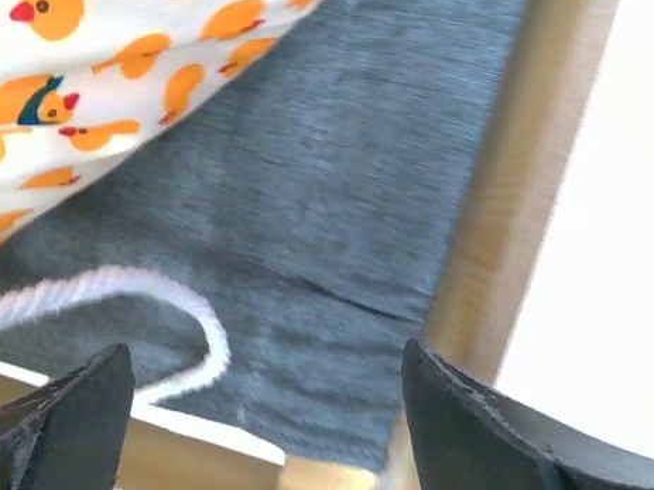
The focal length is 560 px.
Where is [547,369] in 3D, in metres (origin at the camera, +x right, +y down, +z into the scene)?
(0.102, 0.058, 0.261)

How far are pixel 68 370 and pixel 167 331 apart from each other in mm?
40

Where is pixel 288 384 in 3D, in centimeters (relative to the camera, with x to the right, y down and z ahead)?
(-1.3, 4.6, 18.1)

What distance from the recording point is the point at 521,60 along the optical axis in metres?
0.172

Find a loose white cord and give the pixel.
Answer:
[43, 304]

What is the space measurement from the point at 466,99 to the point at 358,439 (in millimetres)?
112

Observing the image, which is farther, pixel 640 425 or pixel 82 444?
pixel 640 425

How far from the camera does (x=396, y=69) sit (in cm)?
17.5

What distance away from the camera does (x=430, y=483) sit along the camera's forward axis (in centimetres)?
12.1

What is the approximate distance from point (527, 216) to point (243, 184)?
0.289 ft

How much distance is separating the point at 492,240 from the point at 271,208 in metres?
0.070

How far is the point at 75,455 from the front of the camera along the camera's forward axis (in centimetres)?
9.7

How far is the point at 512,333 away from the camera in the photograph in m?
0.147

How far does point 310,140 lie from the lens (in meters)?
0.180

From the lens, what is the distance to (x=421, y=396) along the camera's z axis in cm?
13.0

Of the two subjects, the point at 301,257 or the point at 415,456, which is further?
the point at 301,257

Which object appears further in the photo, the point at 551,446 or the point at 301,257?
the point at 301,257

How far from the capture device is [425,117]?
174 mm
